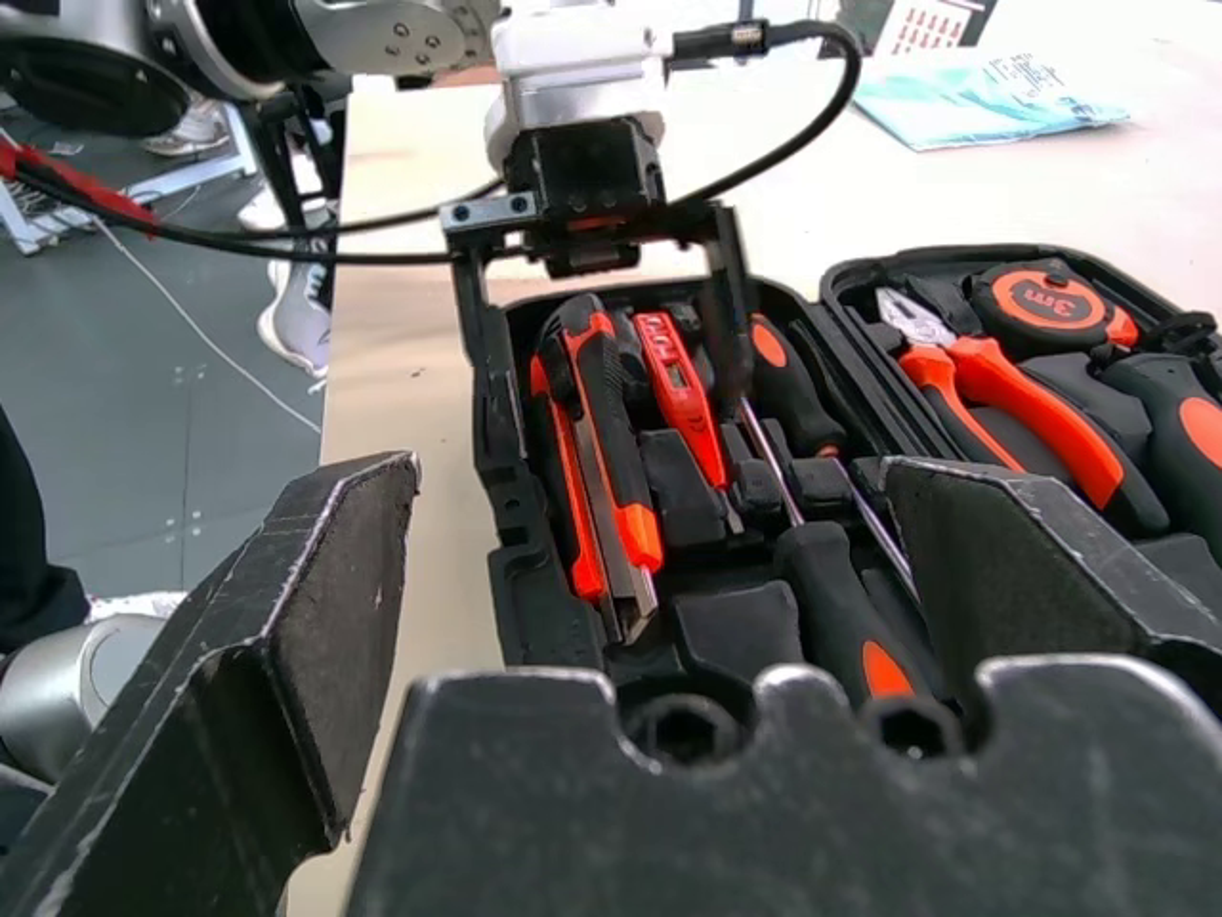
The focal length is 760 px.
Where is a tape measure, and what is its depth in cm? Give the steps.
Location: (1037, 306)
Edge pixels: (978, 315), (1105, 301)
Size in pixels = √((1105 - 978)² + (315 - 301)²) = 128 px
Real size ≈ 5.6 cm
Distance from the camera = focal length × real size / size in pixels = 760 × 5.6 / 128 = 33.2 cm
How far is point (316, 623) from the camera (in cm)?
6.5
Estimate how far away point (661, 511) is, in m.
0.24
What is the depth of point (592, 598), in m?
0.21
